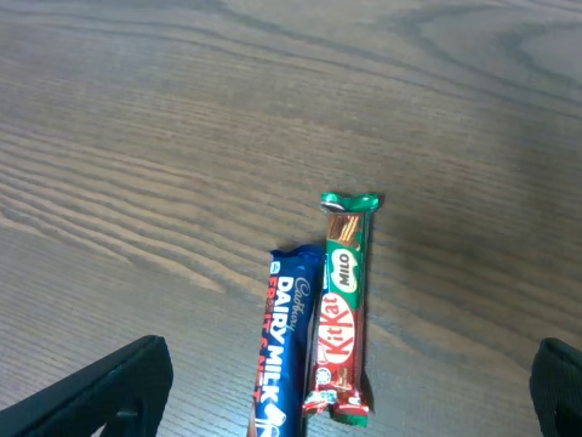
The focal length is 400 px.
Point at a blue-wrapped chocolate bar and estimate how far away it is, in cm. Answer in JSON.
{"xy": [294, 271], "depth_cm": 24.9}
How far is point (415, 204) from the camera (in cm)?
27.8
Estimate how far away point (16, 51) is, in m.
0.371
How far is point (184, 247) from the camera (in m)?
0.286
